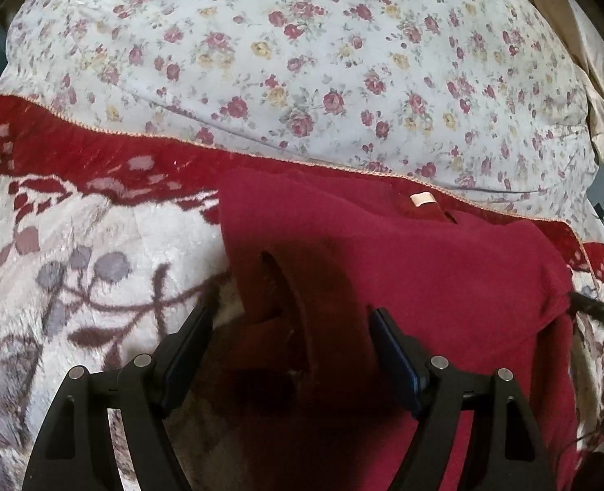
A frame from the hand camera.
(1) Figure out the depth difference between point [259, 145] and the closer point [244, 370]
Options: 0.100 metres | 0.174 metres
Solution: 0.174 metres
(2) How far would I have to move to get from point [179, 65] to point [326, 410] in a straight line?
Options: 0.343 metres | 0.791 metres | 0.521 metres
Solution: 0.343 metres
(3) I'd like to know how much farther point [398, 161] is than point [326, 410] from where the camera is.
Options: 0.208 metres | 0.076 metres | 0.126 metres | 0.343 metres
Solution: 0.208 metres
